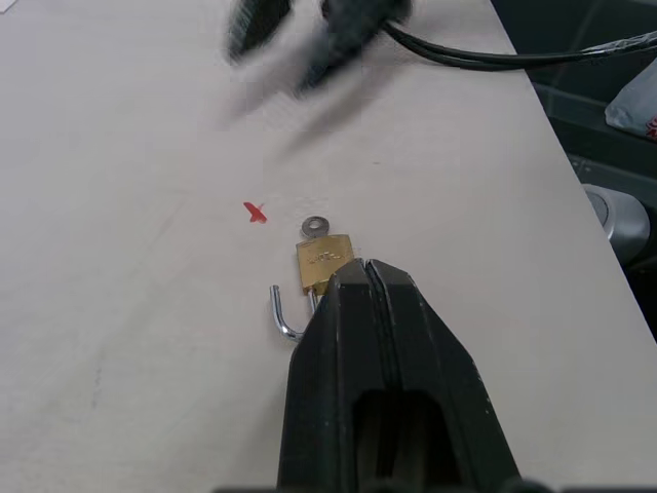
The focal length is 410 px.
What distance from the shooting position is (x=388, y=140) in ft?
0.73

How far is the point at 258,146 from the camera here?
21.7 centimetres

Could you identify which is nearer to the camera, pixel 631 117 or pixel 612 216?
pixel 612 216

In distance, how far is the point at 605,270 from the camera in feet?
0.57

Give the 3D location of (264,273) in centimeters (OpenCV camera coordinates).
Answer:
(-2.7, 1.1, 16.6)

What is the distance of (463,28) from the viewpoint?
30.6cm

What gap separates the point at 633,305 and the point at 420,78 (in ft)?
0.59

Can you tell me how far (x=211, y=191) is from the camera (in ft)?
0.64

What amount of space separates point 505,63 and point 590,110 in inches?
33.25

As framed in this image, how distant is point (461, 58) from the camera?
0.27 meters

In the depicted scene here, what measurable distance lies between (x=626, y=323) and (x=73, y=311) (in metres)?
0.22

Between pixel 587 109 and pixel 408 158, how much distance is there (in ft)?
3.13

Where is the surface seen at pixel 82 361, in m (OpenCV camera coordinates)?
(-0.087, 0.040, 0.140)

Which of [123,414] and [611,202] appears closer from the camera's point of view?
[123,414]

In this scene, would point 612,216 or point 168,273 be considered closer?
point 168,273

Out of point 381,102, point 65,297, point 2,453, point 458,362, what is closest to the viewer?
point 458,362

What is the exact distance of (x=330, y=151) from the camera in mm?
217

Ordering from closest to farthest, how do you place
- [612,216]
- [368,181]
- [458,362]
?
[458,362], [368,181], [612,216]

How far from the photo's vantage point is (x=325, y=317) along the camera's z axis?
0.241 feet

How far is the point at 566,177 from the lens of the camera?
0.697ft

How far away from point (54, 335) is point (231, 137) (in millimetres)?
128

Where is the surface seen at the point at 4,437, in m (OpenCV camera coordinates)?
(-0.102, 0.060, 0.125)
